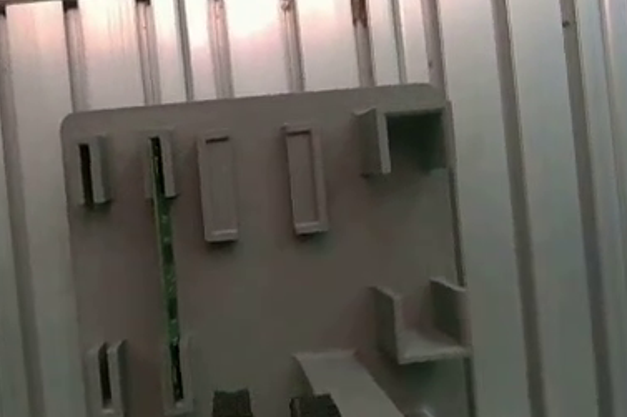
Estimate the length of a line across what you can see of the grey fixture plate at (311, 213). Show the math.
Real span ≈ 20.6 cm
Edges: (78, 313), (456, 280)
Span in the image = √((456 − 78)² + (313 − 280)²) = 379 px
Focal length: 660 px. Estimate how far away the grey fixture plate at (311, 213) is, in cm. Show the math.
Depth = focal length × real span / span in the image = 660 × 20.6 / 379 = 35.9 cm
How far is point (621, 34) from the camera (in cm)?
37.2
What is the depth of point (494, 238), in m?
0.368
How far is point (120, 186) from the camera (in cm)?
35.5
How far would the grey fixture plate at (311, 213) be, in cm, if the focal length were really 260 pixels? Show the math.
Depth = focal length × real span / span in the image = 260 × 20.6 / 379 = 14.1 cm
